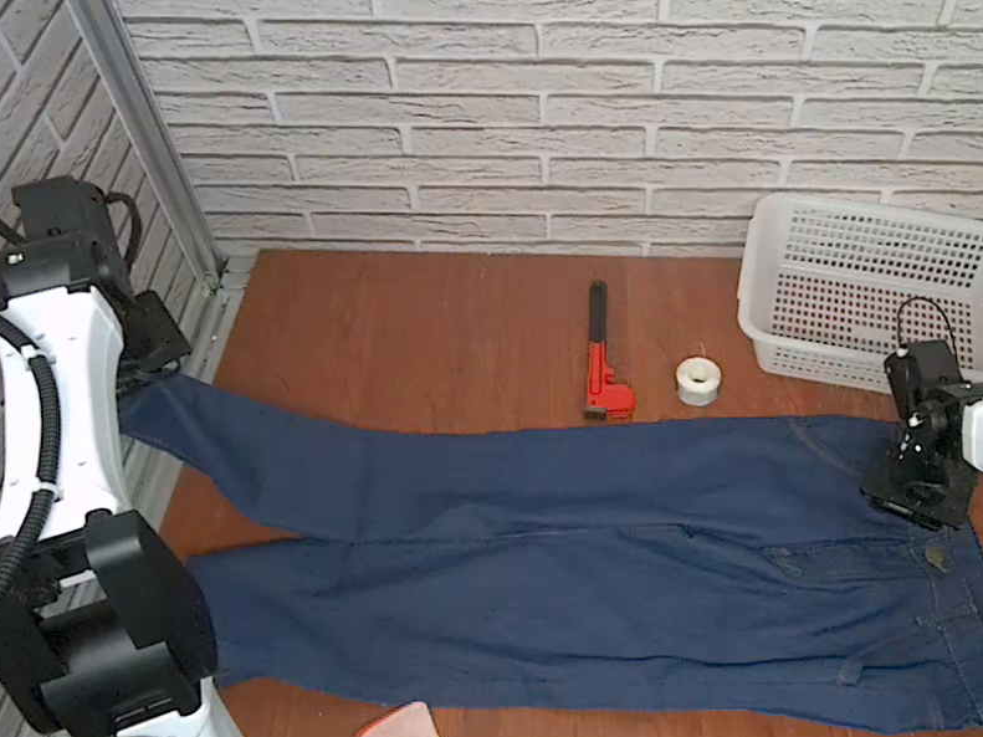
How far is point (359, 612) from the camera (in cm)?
89.4
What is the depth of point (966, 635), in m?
0.898
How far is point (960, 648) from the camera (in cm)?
89.8
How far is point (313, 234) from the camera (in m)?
1.246
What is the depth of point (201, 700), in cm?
53.1
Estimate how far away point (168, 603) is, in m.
0.481
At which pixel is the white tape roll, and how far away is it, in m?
(700, 382), 1.100 m
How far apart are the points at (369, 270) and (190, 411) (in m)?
0.408
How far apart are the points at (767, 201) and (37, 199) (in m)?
0.827
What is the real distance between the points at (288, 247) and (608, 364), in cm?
49.5
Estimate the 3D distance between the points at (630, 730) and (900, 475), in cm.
35.7
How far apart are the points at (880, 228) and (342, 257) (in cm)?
73.2
